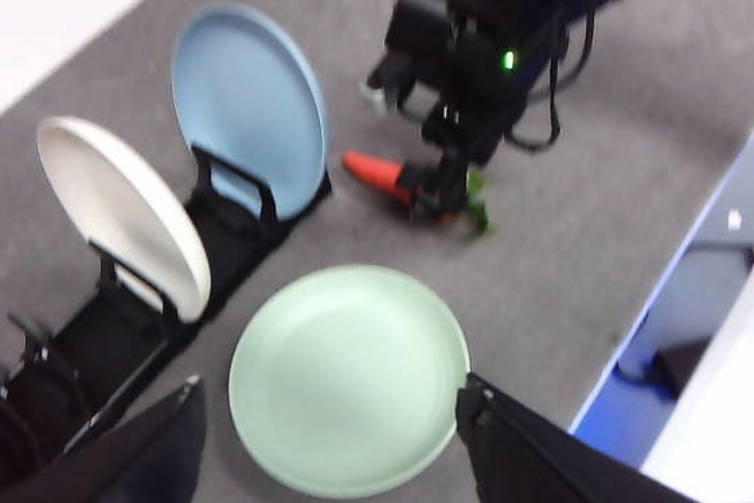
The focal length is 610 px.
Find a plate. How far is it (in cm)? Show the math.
Position in the image: (352, 362)
Edges: (320, 497), (372, 267)
Size in the image = √((372 - 320)² + (497 - 267)²) = 236 px
Physical size ≈ 19.9 cm
Distance = focal length · physical size / size in the image = 610 · 19.9 / 236 = 51.4 cm
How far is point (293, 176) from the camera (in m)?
0.582
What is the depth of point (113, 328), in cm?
59.1
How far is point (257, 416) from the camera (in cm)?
51.2
